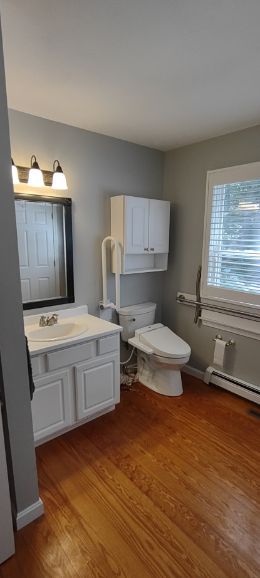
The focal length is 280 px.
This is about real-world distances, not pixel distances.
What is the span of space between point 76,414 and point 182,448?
781 millimetres

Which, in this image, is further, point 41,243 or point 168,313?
point 168,313

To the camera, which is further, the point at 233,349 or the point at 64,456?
the point at 233,349

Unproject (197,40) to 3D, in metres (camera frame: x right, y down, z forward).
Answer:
(0.30, -1.10, 1.26)

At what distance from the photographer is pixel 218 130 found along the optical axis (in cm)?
234

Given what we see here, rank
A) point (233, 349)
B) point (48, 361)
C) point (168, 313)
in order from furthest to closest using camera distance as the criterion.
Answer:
point (168, 313) > point (233, 349) > point (48, 361)

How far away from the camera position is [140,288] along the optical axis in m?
3.02

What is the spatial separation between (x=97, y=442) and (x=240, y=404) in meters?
1.31

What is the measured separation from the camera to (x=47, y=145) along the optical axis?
2128 mm

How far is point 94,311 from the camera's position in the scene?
2612mm

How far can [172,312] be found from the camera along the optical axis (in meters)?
3.17

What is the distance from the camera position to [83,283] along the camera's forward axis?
2.48 metres

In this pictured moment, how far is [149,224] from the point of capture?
2.66 meters

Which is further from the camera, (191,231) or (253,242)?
(191,231)

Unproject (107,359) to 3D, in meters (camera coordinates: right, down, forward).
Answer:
(-0.17, 0.54, 2.17)

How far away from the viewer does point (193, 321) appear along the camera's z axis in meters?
2.93

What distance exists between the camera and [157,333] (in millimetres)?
2759

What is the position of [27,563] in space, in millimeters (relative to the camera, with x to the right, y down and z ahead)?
(-458, 1222, 1256)

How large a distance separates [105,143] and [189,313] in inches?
70.7

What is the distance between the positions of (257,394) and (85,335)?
1.59 metres

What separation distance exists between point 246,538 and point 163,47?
2361 millimetres

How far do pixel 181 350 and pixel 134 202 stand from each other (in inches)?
53.7

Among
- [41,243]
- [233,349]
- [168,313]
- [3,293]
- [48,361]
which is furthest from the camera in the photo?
[168,313]
